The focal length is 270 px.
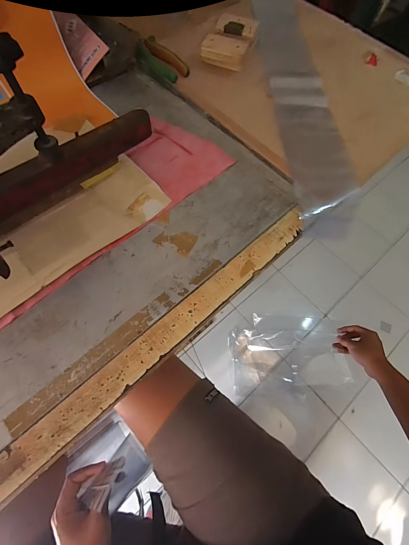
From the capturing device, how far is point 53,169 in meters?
0.30

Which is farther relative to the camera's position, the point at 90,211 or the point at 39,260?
the point at 90,211

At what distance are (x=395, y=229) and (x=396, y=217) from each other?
0.07 metres

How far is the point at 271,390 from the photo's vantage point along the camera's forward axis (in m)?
1.12

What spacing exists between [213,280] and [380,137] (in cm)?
40.2

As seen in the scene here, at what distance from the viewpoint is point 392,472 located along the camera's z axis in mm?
1028

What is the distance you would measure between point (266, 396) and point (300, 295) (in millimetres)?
475

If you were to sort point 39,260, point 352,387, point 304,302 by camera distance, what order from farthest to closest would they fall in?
point 304,302, point 352,387, point 39,260

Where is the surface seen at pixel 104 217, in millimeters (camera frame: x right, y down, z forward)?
(-133, -72, 357)

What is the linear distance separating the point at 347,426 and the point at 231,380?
0.51 meters

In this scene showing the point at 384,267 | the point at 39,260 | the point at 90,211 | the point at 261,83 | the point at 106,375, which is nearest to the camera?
the point at 106,375

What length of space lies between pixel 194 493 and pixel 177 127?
1.805ft

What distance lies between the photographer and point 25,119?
0.25m

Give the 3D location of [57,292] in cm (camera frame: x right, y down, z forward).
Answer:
(-16.9, 2.3, 31.2)

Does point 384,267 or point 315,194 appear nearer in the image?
point 315,194

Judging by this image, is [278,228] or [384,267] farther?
[384,267]

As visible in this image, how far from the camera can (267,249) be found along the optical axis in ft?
1.18

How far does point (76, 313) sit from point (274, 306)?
1043 mm

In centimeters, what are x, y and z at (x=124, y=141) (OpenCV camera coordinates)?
(-10.2, -16.8, 34.5)

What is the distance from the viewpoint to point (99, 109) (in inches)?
17.58

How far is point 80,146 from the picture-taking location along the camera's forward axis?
1.015ft

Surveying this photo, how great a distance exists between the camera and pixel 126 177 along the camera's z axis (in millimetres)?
386

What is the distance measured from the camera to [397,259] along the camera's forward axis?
1517 mm
